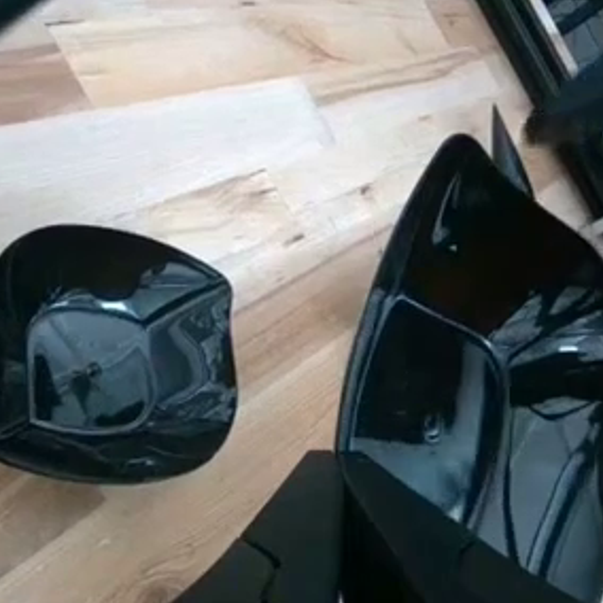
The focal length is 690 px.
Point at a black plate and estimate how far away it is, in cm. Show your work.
Pixel: (109, 395)
Opposite edges: (97, 480), (120, 232)
Apparent span = √((120 − 97)² + (480 − 232)²) = 249 px
True span ≈ 8.5 cm
Distance = focal length × true span ÷ apparent span = 690 × 8.5 ÷ 249 = 23.6 cm
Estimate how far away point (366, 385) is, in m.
0.139
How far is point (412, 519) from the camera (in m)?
0.080
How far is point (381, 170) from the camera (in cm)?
41.0
